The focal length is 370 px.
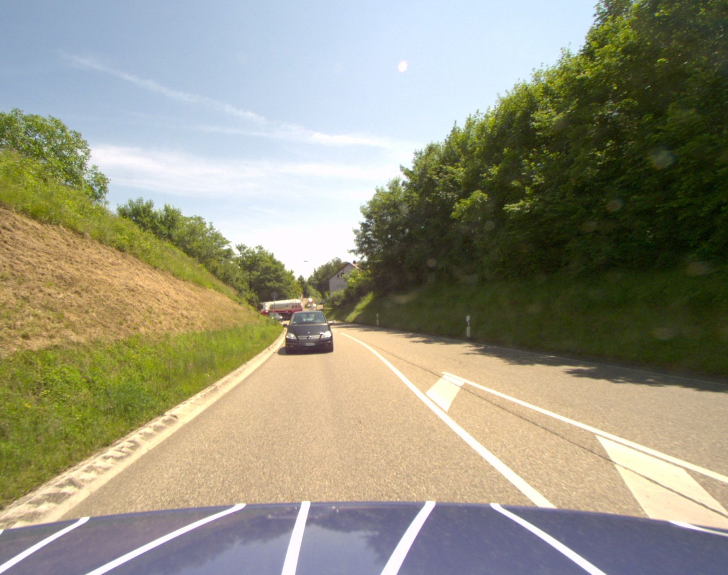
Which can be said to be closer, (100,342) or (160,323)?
(100,342)

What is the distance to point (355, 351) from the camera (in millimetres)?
14307

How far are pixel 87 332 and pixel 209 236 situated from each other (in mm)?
47225

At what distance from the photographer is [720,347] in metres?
9.38

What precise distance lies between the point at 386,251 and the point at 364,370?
26552mm

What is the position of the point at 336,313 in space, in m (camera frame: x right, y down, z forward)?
(-4.39, 3.79, 52.07)

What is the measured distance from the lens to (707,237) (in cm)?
1217

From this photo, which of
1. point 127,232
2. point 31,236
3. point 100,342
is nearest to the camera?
point 100,342

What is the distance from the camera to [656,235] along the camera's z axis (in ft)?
41.7

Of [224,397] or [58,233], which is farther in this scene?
[58,233]

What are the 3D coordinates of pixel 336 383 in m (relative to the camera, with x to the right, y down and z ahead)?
(-0.69, 2.19, 8.18)

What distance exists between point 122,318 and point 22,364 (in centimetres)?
383

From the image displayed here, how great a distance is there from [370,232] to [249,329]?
2659 centimetres

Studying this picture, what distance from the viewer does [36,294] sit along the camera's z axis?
567cm

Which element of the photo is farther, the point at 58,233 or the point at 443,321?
the point at 443,321

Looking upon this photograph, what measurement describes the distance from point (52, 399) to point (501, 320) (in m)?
16.7

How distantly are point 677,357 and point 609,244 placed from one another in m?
5.36

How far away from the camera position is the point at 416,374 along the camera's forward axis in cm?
921

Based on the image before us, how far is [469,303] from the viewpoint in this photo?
841 inches

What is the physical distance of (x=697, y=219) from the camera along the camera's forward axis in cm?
1234

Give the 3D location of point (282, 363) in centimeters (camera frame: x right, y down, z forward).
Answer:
(-277, 249, 1164)

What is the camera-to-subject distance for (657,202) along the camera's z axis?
1218 cm

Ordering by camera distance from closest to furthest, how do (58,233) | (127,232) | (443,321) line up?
(58,233) < (127,232) < (443,321)
